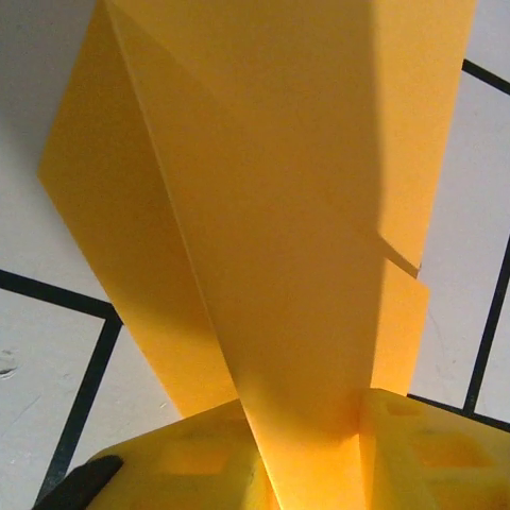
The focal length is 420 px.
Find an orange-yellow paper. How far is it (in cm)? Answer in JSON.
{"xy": [305, 146], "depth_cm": 10.6}
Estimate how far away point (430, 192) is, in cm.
12.1
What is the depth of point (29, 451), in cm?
9.2
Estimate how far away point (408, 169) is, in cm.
11.7
